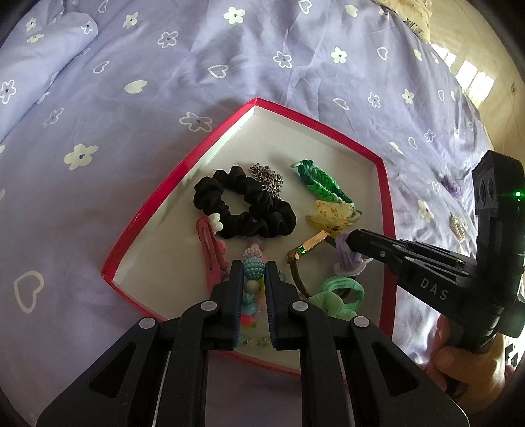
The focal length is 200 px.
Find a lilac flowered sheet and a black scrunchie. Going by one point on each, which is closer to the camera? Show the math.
Lilac flowered sheet: pixel (164, 70), depth ≈ 25.6 cm
Black scrunchie: pixel (270, 217), depth ≈ 15.7 cm
Compare the depths: 15.7 < 25.6
Closer: black scrunchie
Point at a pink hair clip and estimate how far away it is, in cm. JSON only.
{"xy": [214, 249], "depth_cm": 13.8}
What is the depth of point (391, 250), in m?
0.122
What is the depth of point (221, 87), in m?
0.273
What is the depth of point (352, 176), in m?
0.243
